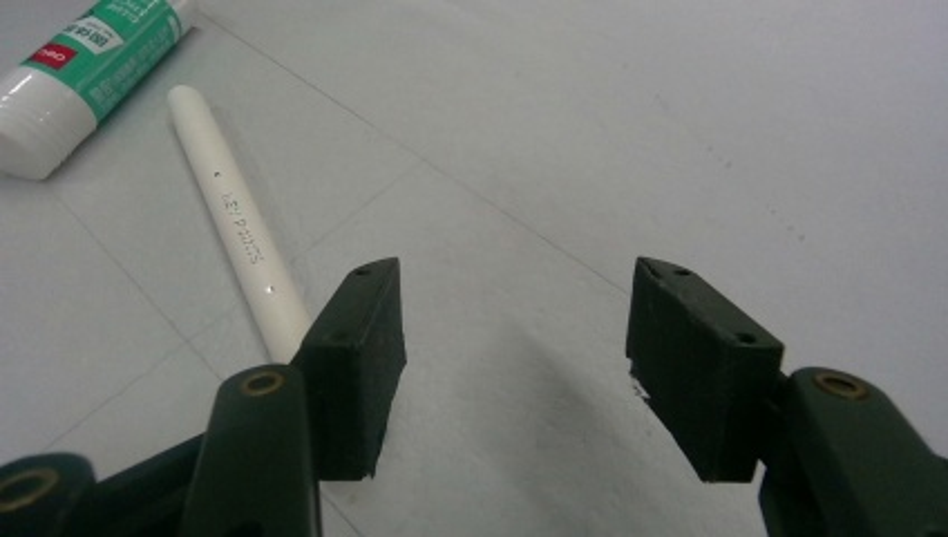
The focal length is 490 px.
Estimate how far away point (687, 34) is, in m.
0.218
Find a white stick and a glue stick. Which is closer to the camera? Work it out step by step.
White stick: pixel (271, 296), depth ≈ 12.6 cm
Glue stick: pixel (70, 83), depth ≈ 15.7 cm
Comparison: 12.6 < 15.7
Closer to the camera: white stick
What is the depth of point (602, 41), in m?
0.213
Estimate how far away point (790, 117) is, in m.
0.190
